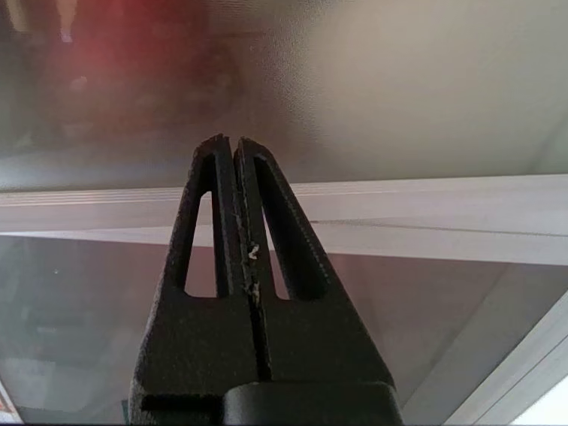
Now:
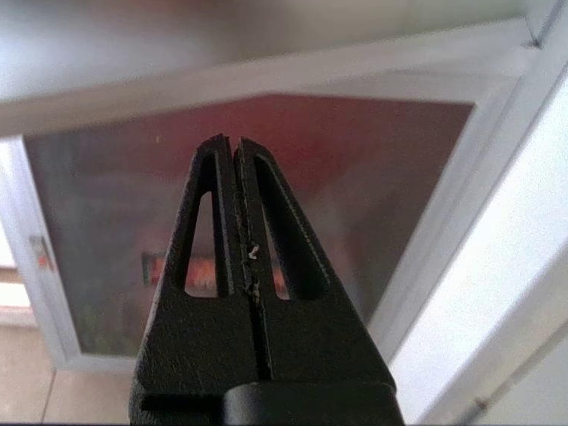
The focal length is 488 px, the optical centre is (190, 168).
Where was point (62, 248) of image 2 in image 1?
[19, 392]
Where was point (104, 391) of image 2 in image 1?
out of view
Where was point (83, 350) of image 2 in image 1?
out of view
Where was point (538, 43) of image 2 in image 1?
out of view
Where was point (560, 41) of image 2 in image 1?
out of view
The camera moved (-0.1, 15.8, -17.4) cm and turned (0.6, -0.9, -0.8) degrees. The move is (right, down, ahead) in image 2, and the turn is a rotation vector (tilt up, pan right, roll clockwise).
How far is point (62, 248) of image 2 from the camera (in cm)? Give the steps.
Same point in image 1: (19, 392)
Lens distortion: small
Without the rotation = (19, 392) rotated by (-0.6, 0.9, 0.8) degrees = (24, 395)
Shift in y = 395 - 248 = 147 px
Pixels from centre = 395 - 168 = 227 px
Depth = (focal length * move down - pixels from centre * move ahead) / shift = (488 * 15.8 - 227 * (-17.4)) / 147 = (7710.4 - (-3949.8)) / 147 = 11660.2 / 147 = 79.3 cm
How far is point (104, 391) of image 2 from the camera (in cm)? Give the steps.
Same point in image 1: out of view, so can't triangulate
Estimated depth ~ 117.9 cm
